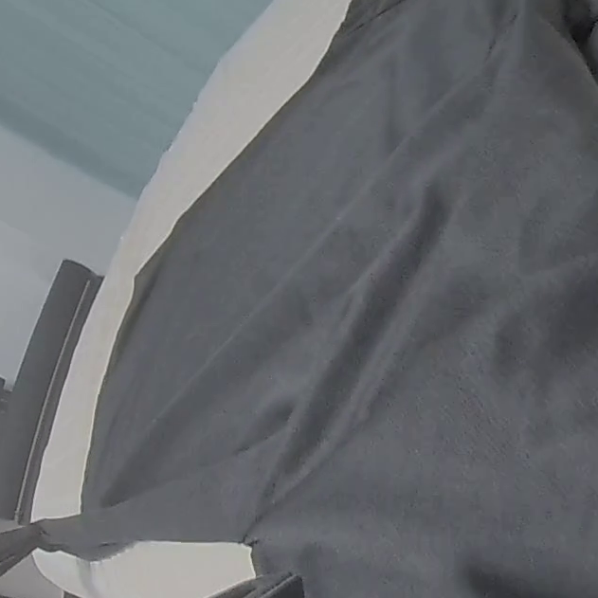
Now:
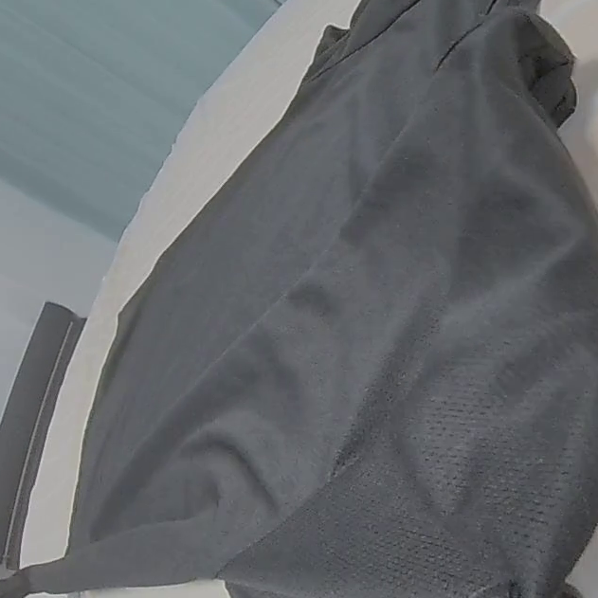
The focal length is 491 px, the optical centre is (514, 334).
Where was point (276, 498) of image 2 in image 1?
[302, 495]
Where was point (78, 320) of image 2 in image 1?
[95, 279]
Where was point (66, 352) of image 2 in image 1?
[83, 310]
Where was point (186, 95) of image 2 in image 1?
[209, 52]
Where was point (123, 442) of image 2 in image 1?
[138, 411]
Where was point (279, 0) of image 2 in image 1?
out of view
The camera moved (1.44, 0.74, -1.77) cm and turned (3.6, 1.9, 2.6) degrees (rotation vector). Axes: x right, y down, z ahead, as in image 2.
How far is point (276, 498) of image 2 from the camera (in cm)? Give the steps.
Same point in image 1: (302, 495)
Lens distortion: too large to triangulate
Depth ≈ 17.4 cm
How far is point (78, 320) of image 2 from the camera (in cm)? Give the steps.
Same point in image 1: (95, 279)
Lens distortion: too large to triangulate
Depth ≈ 183.1 cm
